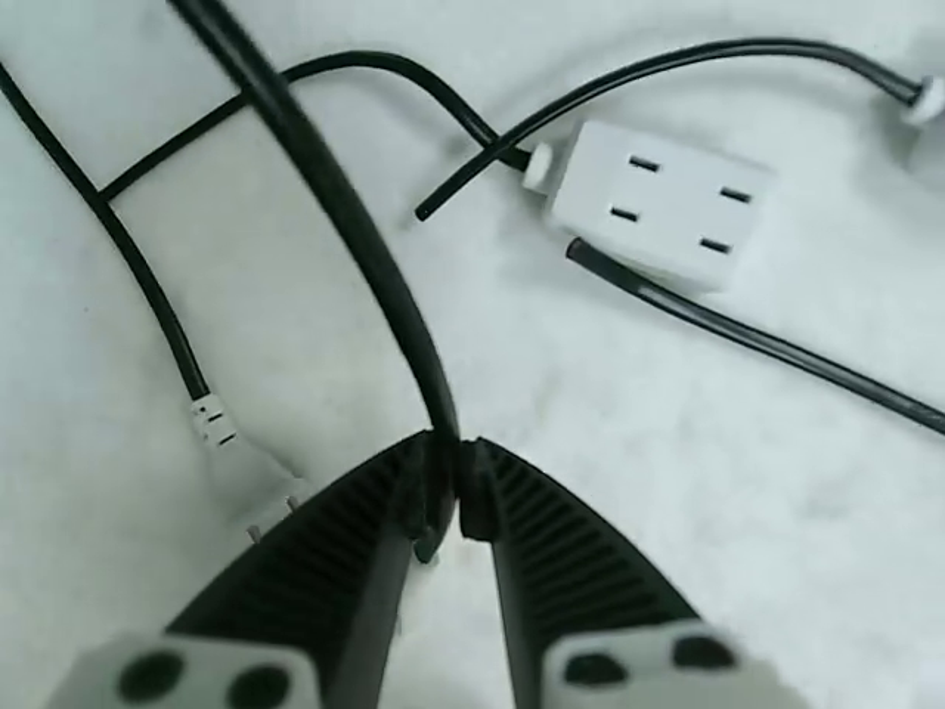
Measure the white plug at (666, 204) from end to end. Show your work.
Real size ≈ 5.4 cm
Endpoints: (535, 152), (748, 237)
Apparent size = √((748 - 535)² + (237 - 152)²) = 229 px
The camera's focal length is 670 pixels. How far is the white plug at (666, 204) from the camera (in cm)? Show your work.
Distance from the camera = focal length · real size / apparent size = 670 · 5.4 / 229 = 15.8 cm
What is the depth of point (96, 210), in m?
0.190
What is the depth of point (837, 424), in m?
0.181
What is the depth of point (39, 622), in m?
0.219
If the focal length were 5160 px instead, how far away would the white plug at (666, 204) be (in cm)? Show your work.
Distance from the camera = focal length · real size / apparent size = 5160 · 5.4 / 229 = 121.7 cm
